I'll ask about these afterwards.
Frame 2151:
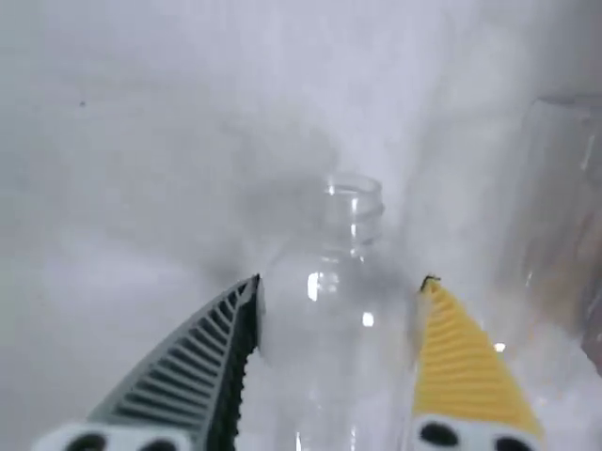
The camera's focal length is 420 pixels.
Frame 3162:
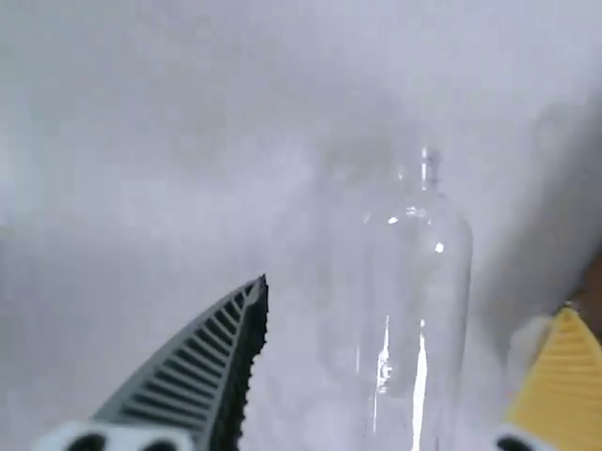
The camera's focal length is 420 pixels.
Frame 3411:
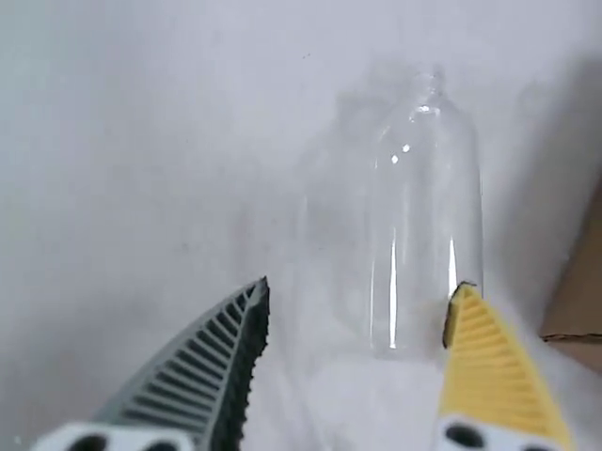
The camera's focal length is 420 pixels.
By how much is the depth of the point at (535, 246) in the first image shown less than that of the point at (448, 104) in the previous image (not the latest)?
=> 27mm
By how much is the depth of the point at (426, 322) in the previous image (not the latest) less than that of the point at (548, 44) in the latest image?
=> 29mm
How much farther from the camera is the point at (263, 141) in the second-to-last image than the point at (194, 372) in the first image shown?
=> 64mm
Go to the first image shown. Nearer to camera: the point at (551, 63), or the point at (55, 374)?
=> The point at (551, 63)
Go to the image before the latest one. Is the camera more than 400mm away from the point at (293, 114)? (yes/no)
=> No
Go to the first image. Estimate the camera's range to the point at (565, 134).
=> 113mm
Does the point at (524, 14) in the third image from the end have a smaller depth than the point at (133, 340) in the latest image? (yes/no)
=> Yes
